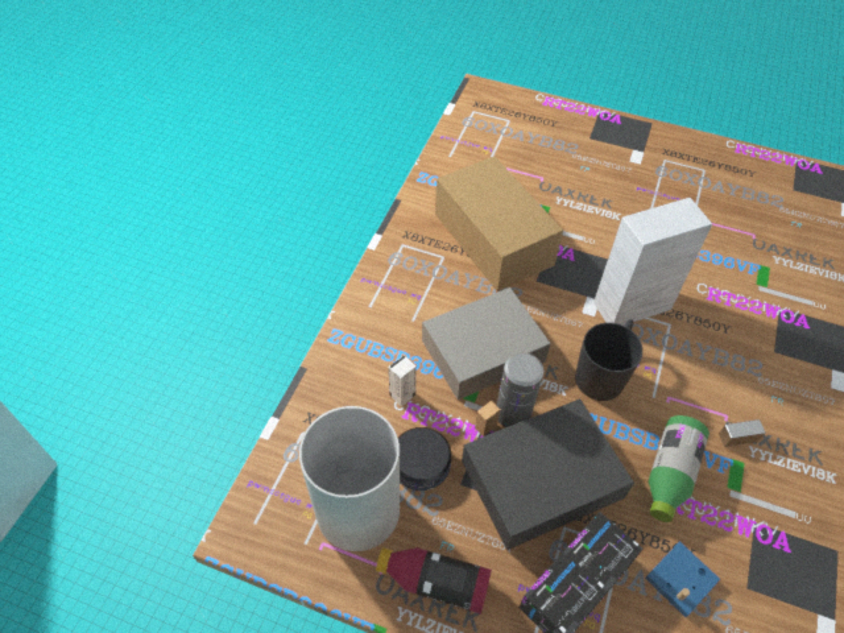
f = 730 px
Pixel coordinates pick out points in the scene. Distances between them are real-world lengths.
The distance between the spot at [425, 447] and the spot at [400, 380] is 4.0 in.
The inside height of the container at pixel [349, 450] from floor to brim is 7.1 in.
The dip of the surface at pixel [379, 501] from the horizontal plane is 90°.
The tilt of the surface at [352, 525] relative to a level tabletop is 90°.
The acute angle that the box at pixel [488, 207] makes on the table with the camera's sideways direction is 60°.
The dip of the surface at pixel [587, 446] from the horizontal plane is 0°.
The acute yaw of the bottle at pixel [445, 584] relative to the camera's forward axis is 75°.
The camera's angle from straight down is 36°.
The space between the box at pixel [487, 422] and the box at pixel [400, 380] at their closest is 4.1 in.
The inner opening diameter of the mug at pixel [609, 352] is 3.3 in.
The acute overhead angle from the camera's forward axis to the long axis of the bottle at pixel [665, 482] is 25°.
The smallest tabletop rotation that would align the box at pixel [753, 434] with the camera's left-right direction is 10°.
